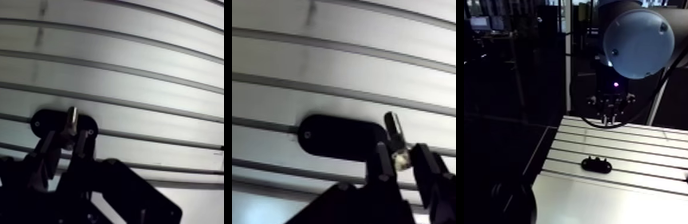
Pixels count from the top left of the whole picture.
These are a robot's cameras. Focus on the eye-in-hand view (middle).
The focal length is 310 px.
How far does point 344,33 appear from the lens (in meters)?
0.324

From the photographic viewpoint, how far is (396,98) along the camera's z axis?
34.7 centimetres

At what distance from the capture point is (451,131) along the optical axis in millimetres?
354

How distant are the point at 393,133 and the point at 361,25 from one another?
0.571ft

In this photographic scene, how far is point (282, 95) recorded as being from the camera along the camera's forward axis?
0.333 m

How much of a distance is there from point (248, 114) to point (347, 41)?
13.7 cm

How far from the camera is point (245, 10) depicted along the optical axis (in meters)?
0.313

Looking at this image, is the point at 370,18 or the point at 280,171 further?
the point at 280,171

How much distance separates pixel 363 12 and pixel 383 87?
86mm

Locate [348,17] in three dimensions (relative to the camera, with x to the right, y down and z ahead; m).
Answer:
(0.005, -0.103, 0.321)

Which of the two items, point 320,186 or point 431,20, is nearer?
point 431,20

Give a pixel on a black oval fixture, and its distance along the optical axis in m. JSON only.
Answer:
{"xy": [331, 134], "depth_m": 0.334}

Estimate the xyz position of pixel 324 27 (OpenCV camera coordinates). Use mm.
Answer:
(-22, -91, 322)

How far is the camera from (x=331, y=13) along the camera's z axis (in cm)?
32.0

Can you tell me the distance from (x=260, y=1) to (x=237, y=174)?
0.203m

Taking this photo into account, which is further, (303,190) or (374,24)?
(303,190)

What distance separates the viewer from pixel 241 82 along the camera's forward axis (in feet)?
1.074

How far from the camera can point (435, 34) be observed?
1.085 ft
